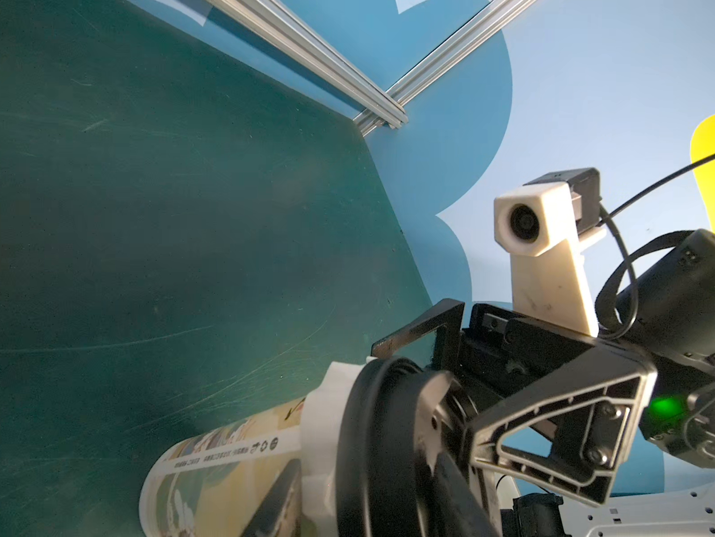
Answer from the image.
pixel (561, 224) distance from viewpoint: 138 mm.
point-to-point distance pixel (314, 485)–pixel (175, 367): 162 mm.
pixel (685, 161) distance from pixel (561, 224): 538 mm.
